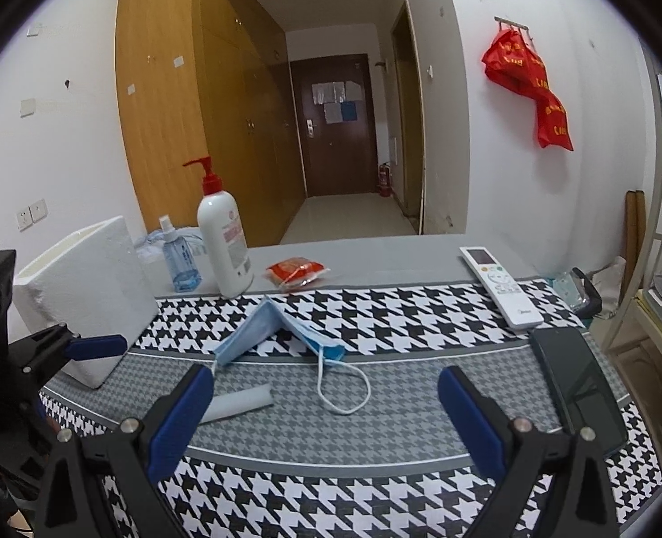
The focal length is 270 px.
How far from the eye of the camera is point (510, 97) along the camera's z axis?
2.837ft

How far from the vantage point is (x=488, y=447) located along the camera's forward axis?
0.194ft

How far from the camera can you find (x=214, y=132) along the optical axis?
1.27 metres

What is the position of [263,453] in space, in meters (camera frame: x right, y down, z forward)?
(-0.052, 0.141, 0.171)

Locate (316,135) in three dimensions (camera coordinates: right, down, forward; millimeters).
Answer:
(-188, -1826, 3421)

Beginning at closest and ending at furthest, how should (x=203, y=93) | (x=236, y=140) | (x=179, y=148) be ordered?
(x=203, y=93) < (x=179, y=148) < (x=236, y=140)

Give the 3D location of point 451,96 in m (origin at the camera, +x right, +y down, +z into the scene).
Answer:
(0.615, -0.896, 1.094)

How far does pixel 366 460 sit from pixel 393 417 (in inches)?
1.74

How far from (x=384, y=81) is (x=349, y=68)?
0.50 metres

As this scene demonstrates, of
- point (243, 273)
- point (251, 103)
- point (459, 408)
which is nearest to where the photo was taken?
point (459, 408)

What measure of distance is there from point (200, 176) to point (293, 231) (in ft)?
4.82

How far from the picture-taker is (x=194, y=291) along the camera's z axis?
401mm

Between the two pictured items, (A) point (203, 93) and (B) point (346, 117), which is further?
(B) point (346, 117)

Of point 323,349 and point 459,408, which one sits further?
point 323,349

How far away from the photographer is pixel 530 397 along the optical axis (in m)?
0.18

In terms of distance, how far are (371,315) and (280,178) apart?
251.3 cm

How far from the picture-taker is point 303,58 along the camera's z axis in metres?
2.87

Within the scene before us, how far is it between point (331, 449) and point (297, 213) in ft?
10.43

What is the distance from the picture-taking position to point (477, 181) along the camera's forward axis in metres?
1.10

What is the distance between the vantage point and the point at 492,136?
981mm

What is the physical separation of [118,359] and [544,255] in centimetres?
180.2

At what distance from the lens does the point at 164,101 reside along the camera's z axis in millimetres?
1062

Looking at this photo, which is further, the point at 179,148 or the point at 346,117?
the point at 346,117
